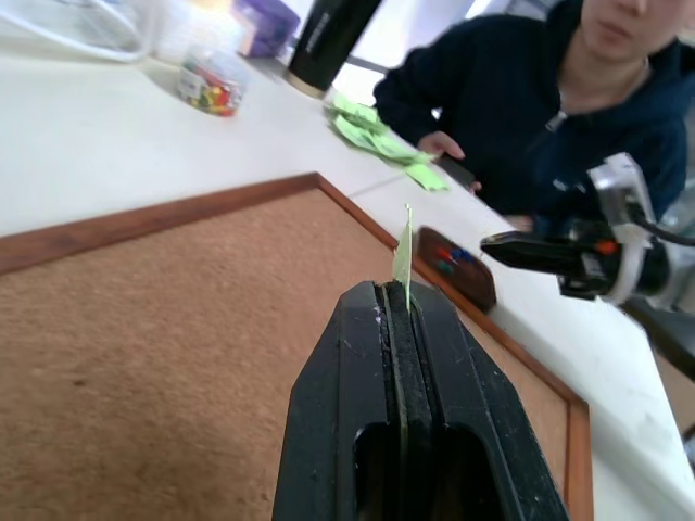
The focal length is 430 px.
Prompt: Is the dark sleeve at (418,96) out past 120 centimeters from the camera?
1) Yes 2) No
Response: 2)

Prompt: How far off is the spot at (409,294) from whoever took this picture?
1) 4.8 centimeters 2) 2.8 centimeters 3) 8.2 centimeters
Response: 3)

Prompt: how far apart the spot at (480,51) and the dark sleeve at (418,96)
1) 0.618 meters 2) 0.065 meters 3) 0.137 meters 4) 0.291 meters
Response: 3)

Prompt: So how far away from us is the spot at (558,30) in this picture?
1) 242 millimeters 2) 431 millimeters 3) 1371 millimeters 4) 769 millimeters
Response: 4)

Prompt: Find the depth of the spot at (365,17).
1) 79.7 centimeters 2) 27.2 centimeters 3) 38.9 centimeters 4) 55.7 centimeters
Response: 4)

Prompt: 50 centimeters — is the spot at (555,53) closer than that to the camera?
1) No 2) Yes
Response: 1)

